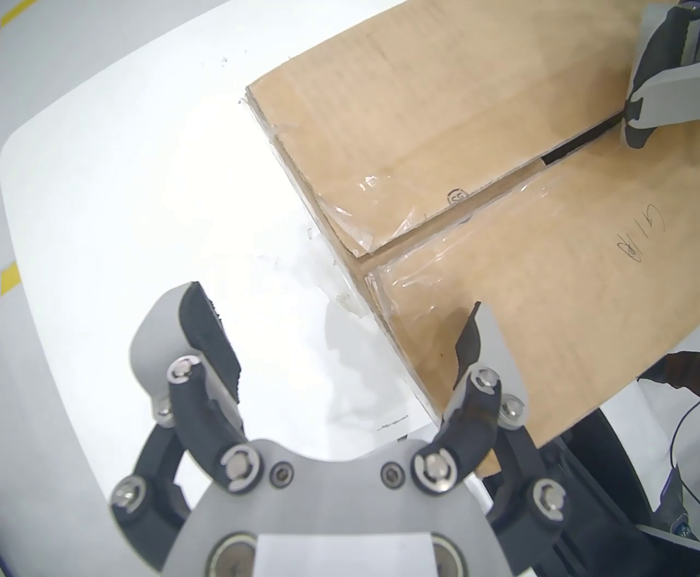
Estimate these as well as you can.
Quick one: depth of the box seen at (438, 109)? Roughly 136mm from the viewpoint.
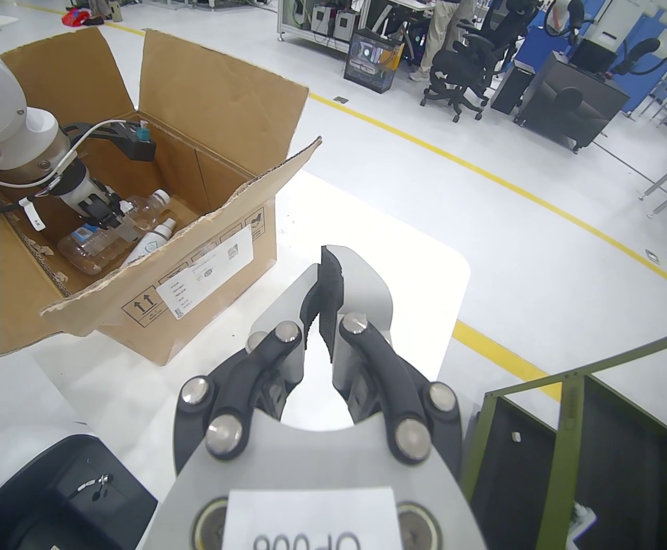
Quick one: depth of the bottle seen at (84, 251)? Roughly 354mm from the viewpoint.
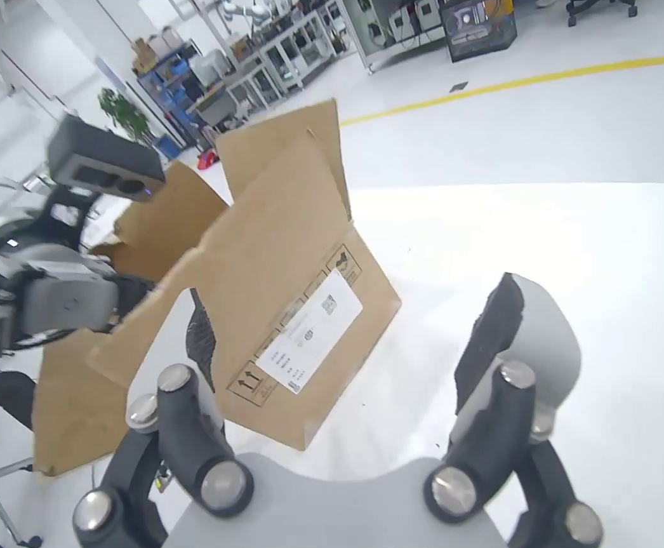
Quick one: depth of the point at (350, 336)? Roughly 372mm from the viewpoint.
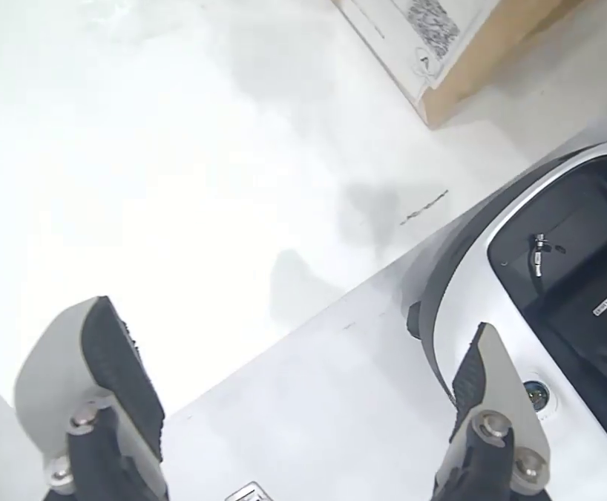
Quick one: depth of the point at (68, 297)? Roughly 267mm from the viewpoint.
